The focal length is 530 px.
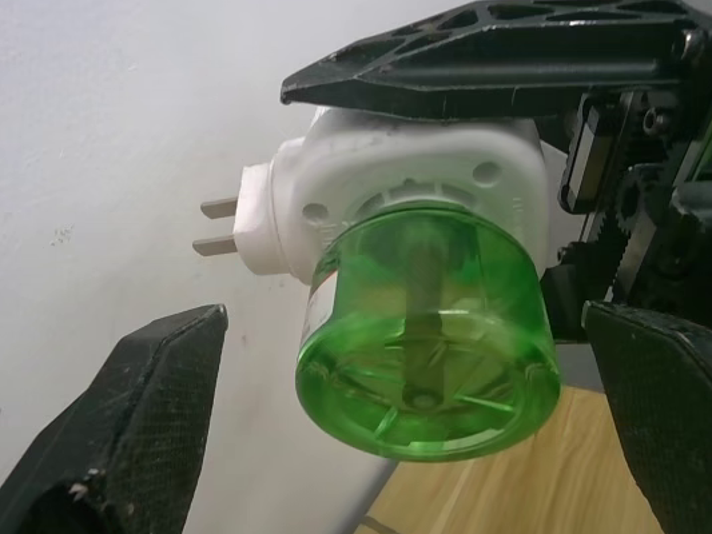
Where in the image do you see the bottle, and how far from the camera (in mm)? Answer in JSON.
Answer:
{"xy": [424, 357], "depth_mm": 88}

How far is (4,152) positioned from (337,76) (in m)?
0.177

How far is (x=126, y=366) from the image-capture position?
7.1 centimetres

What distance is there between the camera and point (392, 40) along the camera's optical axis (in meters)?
0.100

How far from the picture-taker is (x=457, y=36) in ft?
0.305

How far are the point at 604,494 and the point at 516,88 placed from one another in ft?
1.162

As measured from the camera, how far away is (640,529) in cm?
32.6

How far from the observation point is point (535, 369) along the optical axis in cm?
8.9

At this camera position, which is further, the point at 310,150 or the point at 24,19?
the point at 24,19

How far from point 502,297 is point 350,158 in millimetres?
38

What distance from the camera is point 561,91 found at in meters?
0.092

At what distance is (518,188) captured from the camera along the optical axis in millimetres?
98

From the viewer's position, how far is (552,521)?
336 millimetres

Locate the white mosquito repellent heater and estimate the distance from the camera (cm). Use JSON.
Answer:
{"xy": [390, 171], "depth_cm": 9.9}

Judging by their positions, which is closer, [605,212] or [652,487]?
[652,487]

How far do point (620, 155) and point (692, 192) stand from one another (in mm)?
21

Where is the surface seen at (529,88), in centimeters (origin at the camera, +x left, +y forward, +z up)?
(-3.0, 9.1, 3.1)

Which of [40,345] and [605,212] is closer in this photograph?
[605,212]

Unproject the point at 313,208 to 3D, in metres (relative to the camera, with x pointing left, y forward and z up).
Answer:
(0.009, 0.109, 0.012)
